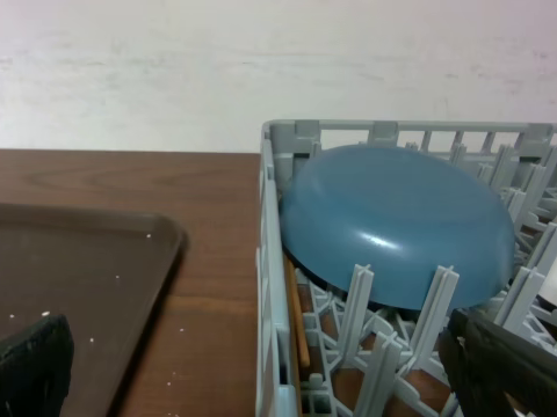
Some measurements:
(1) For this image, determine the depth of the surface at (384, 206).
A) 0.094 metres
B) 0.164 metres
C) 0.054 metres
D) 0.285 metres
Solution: D) 0.285 metres
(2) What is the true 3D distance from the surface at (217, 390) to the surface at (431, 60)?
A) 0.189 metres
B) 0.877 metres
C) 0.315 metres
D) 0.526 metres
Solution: D) 0.526 metres
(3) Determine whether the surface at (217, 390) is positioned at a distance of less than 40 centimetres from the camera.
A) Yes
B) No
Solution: A) Yes
